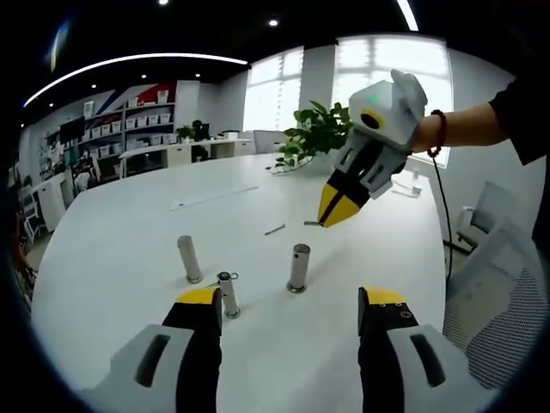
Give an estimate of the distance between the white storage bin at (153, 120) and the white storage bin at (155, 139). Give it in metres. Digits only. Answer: 0.56
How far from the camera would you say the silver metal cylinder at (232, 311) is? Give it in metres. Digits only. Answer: 0.17
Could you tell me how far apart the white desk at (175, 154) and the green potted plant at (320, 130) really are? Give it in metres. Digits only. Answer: 2.45
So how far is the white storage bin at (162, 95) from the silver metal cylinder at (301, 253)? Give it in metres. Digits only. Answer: 5.54
